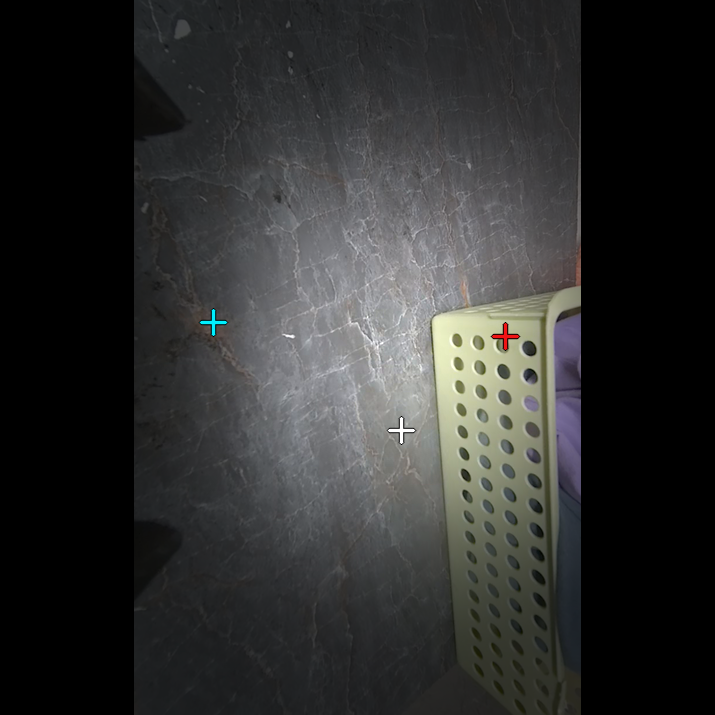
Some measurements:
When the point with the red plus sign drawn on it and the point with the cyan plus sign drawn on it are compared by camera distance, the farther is the point with the red plus sign drawn on it.
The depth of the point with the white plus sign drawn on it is two hundred fifty-three millimetres.
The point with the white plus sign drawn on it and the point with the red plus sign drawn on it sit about eighty-eight millimetres from each other.
